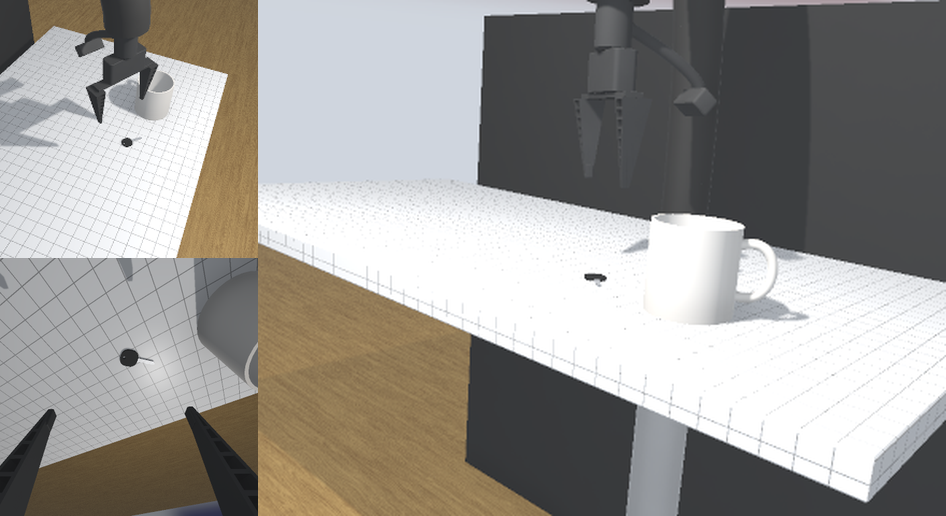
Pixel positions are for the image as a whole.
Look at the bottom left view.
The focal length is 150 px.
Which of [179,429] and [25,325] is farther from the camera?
[179,429]

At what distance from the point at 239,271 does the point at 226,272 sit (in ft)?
0.043

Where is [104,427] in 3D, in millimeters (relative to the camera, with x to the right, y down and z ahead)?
(-51, 85, 314)

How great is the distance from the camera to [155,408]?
289 mm

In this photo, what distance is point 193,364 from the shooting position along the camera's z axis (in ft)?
0.773

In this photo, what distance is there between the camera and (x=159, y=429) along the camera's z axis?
165.4 cm

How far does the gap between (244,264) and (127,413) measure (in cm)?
24.9

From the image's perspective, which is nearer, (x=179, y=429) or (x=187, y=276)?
(x=187, y=276)

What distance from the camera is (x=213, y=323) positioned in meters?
0.166

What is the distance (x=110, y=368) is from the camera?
0.225m

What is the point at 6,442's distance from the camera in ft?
1.047

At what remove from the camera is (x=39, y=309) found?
167mm

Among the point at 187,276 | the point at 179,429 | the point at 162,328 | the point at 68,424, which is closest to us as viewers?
the point at 187,276

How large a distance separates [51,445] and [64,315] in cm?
29.1

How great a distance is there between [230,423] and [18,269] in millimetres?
1992

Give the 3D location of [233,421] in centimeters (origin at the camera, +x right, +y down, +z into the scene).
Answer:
(107.2, 35.9, 166.6)

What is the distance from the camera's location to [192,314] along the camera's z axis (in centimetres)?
18.9

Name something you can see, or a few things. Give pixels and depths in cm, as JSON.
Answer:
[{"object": "mug", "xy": [247, 326], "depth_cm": 12.8}, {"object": "key", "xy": [132, 358], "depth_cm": 21.5}]
